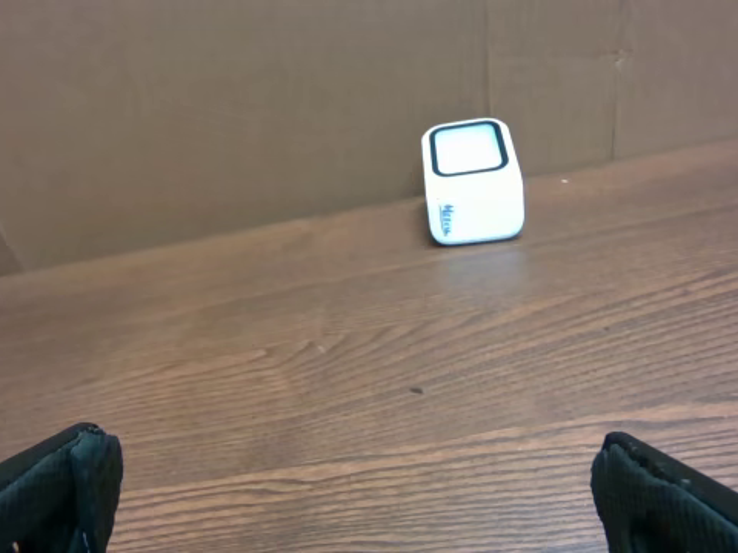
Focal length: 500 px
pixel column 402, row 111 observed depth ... 23.1 in
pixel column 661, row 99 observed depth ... 23.1 in
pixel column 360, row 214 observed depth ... 24.1 in
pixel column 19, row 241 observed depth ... 26.9 in
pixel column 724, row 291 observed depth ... 14.8 in
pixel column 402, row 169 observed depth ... 24.6 in
